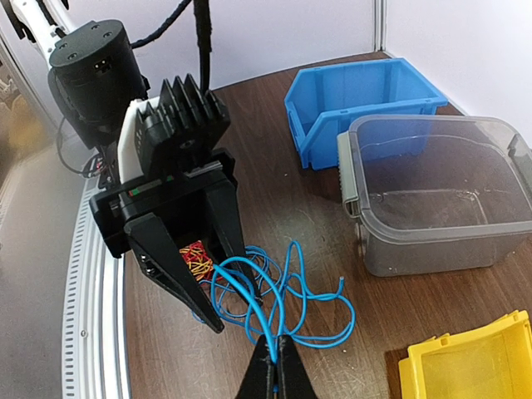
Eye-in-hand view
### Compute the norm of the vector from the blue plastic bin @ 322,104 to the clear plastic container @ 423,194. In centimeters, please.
24.6 cm

